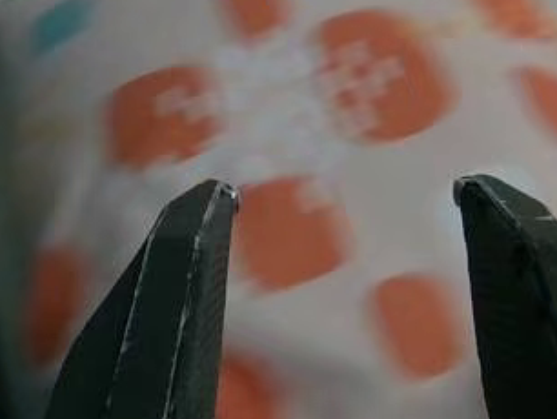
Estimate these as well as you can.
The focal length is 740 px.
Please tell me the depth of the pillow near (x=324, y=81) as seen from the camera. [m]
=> around 0.376 m
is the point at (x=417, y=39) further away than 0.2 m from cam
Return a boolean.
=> true
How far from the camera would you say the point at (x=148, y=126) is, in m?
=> around 0.368 m
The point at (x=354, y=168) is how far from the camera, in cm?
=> around 35.0 cm
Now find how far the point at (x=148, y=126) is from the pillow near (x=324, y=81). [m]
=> around 0.091 m
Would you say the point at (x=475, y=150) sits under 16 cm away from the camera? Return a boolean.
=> false
